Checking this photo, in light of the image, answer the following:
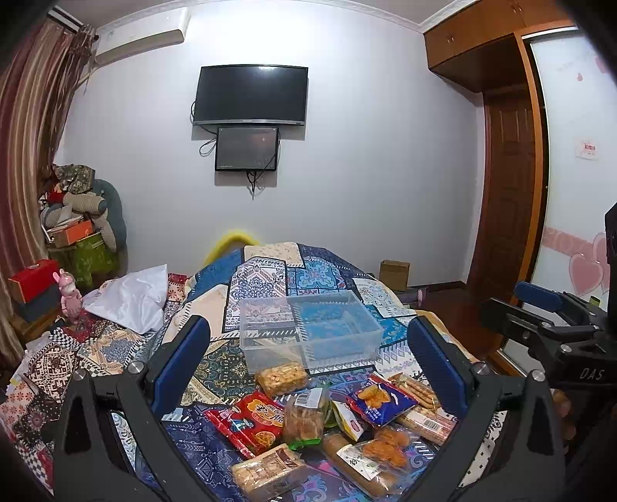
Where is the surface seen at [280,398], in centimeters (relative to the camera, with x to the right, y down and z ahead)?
(-4.5, 23.4, 31.9)

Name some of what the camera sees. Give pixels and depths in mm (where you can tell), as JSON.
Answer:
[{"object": "white pillow", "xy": [131, 297], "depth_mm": 765}, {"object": "blue packet", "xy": [380, 400], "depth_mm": 247}, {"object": "red packet", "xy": [255, 421], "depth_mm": 243}, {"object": "pink toy", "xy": [69, 297]}, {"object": "patterned bedspread", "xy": [270, 278], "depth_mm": 711}, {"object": "empty clear plastic box", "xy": [312, 328]}]

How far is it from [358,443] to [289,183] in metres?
1.48

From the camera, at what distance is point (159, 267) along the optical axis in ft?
3.06

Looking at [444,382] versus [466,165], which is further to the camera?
[466,165]

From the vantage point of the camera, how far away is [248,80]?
1.20m

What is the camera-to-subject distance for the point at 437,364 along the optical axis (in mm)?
77

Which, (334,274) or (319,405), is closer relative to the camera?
(319,405)

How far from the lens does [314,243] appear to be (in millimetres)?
1677

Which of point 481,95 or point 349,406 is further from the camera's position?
point 481,95

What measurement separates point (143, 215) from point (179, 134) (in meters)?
0.61

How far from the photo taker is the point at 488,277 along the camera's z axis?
1.71 meters

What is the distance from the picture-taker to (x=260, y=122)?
4.278ft

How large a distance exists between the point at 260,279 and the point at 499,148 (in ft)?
7.37

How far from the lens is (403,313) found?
1.996ft

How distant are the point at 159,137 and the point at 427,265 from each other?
2.37 meters

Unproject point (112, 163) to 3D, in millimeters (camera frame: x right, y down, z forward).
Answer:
(-1435, -626, 1205)

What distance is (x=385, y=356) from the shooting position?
42.9 cm
